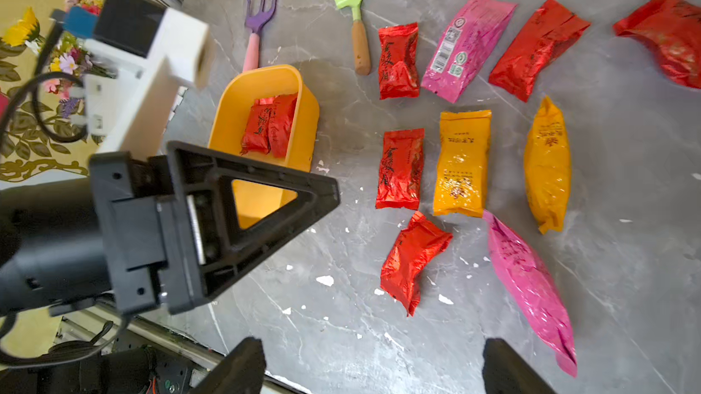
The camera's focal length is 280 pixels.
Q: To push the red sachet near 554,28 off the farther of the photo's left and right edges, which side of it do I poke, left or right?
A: Right
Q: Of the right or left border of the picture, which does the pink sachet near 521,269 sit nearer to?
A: Right
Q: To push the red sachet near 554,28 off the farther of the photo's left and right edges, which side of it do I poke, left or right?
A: Right
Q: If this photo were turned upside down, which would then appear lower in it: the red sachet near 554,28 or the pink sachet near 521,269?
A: The red sachet
